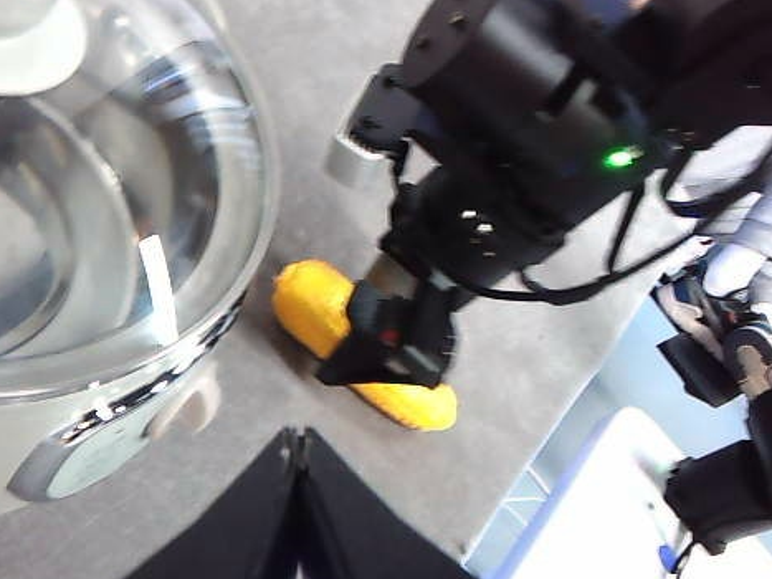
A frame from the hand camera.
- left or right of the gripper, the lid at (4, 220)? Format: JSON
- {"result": "left"}
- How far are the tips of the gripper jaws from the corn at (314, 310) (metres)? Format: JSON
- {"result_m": 0.290}
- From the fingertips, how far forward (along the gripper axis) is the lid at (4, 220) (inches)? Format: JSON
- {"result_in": 9.1}
